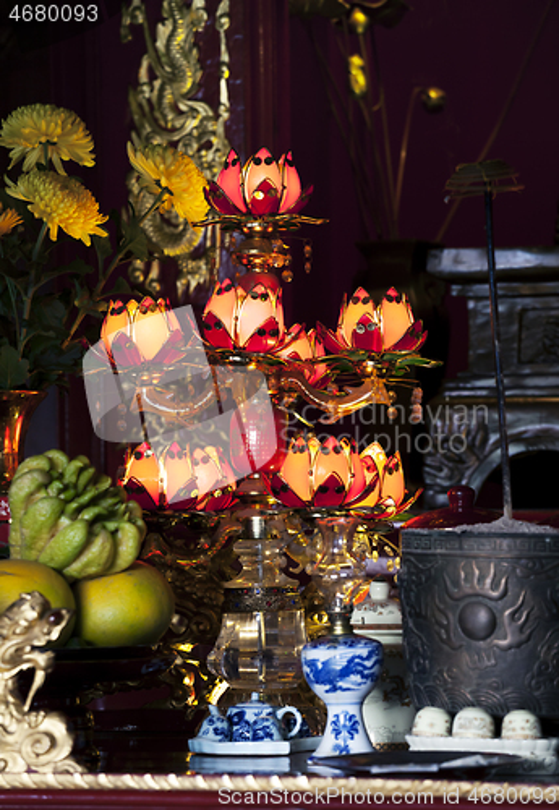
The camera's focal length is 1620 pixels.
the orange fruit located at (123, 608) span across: 0.09 meters
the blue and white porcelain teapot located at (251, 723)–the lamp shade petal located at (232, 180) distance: 0.58 meters
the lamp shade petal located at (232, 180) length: 0.06 meters
